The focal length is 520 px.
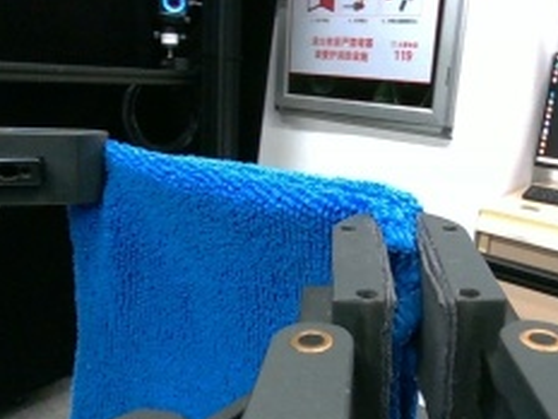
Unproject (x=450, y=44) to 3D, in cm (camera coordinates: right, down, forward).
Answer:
(44.2, -42.3, 130.3)

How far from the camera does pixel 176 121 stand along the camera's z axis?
5.342 feet

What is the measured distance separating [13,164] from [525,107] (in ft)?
5.184

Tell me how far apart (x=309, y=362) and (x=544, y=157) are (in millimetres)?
1773

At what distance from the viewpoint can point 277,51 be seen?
67.52 inches

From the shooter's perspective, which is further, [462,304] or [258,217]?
[258,217]

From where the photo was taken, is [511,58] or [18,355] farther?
[18,355]

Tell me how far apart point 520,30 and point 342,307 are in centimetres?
156.5

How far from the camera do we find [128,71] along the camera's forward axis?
55.60 inches

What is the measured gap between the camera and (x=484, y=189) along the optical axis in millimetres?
1355

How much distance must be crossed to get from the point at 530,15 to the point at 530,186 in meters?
0.525

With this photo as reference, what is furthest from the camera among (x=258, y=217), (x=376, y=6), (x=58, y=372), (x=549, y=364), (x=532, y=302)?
(x=58, y=372)

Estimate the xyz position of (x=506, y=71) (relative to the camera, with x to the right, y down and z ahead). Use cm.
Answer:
(62.0, -37.9, 136.6)

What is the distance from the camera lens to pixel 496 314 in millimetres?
74

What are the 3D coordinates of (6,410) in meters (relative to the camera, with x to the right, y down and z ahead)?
(-0.780, 0.583, 1.604)

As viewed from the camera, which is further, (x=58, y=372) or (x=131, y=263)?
(x=58, y=372)

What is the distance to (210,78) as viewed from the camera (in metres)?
1.516

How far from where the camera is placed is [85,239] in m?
0.203

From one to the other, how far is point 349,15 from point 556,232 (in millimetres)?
836

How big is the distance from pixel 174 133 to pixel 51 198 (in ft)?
4.866

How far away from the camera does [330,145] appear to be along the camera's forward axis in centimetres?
164.8

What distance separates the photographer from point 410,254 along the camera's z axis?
0.320ft

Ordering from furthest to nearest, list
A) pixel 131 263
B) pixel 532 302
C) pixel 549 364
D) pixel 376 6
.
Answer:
pixel 376 6, pixel 532 302, pixel 131 263, pixel 549 364
